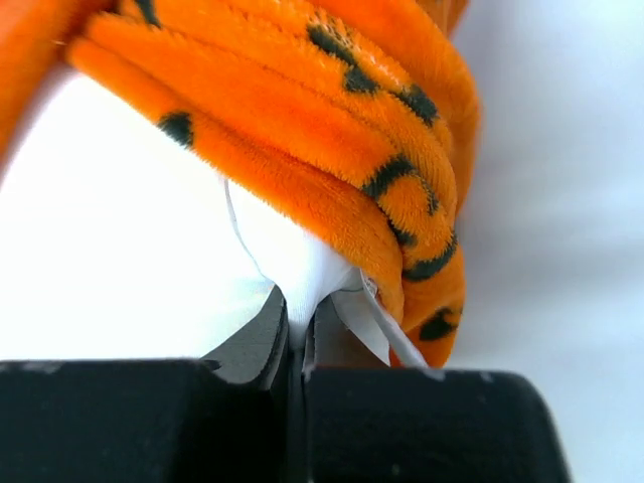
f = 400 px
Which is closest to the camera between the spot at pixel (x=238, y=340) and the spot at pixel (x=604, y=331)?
The spot at pixel (x=238, y=340).
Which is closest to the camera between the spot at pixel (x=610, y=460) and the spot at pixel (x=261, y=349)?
The spot at pixel (x=261, y=349).
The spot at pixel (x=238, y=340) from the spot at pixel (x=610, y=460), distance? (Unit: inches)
14.5 inches.
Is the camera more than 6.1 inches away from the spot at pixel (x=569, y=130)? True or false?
True.
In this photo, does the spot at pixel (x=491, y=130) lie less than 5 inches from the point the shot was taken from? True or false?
False.
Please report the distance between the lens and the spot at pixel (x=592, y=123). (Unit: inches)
11.7 inches.
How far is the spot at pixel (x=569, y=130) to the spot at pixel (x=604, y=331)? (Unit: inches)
6.4 inches.
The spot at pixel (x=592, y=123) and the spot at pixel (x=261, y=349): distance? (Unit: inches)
13.0 inches.
